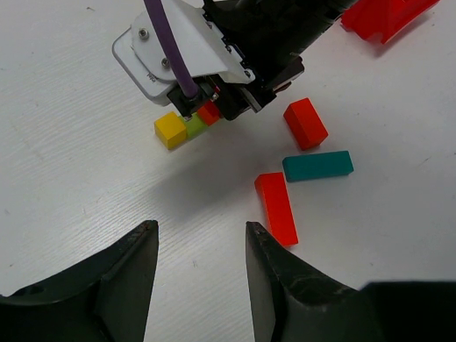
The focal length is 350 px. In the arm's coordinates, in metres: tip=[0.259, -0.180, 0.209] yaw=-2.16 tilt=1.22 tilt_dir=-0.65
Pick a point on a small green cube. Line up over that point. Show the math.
Small green cube: at (196, 125)
Going straight down, the gripper lands at: (177, 273)
Error right in the picture ≈ 0.015 m
Error up in the picture ≈ 0.153 m
Picture right, in the arm's axes = (cos(yaw), sin(yaw)) = (cos(-2.16), sin(-2.16)) = (-0.556, -0.831)
Picture up, in the arm's axes = (-sin(yaw), cos(yaw)) = (0.831, -0.556)
Move = error right × picture right + error up × picture up = 0.015 × (-0.556, -0.831) + 0.153 × (0.831, -0.556) = (0.119, -0.098) m
Goal = tip + move = (0.259, -0.180) + (0.119, -0.098) = (0.378, -0.278) m
Distance to move = √(0.119² + (-0.098)²) = 0.154 m
Lined up already (within 0.02 m)? 0.154 ≥ 0.02, so no
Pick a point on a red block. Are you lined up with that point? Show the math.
Red block: at (270, 184)
Going straight down, the gripper lands at: (177, 273)
Error right in the picture ≈ 0.090 m
Error up in the picture ≈ 0.087 m
Picture right, in the arm's axes = (cos(yaw), sin(yaw)) = (cos(-2.16), sin(-2.16)) = (-0.556, -0.831)
Picture up, in the arm's axes = (-sin(yaw), cos(yaw)) = (0.831, -0.556)
Move = error right × picture right + error up × picture up = 0.090 × (-0.556, -0.831) + 0.087 × (0.831, -0.556) = (0.022, -0.123) m
Goal = tip + move = (0.259, -0.180) + (0.022, -0.123) = (0.281, -0.303) m
Distance to move = √(0.022² + (-0.123)²) = 0.125 m
Lined up (within 0.02 m)? 0.125 ≥ 0.02, so no
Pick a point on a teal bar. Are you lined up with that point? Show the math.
Teal bar: at (333, 164)
Going straight down, the gripper lands at: (177, 273)
Error right in the picture ≈ 0.167 m
Error up in the picture ≈ 0.118 m
Picture right, in the arm's axes = (cos(yaw), sin(yaw)) = (cos(-2.16), sin(-2.16)) = (-0.556, -0.831)
Picture up, in the arm's axes = (-sin(yaw), cos(yaw)) = (0.831, -0.556)
Move = error right × picture right + error up × picture up = 0.167 × (-0.556, -0.831) + 0.118 × (0.831, -0.556) = (0.005, -0.204) m
Goal = tip + move = (0.259, -0.180) + (0.005, -0.204) = (0.264, -0.384) m
Distance to move = √(0.005² + (-0.204)²) = 0.204 m
Lined up (within 0.02 m)? 0.204 ≥ 0.02, so no
